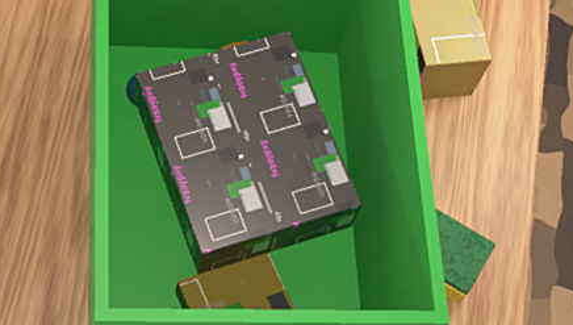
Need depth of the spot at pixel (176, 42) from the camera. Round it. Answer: 1.2 metres
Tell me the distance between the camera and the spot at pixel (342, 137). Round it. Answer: 1.2 metres
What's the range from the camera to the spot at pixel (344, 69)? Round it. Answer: 1.2 metres
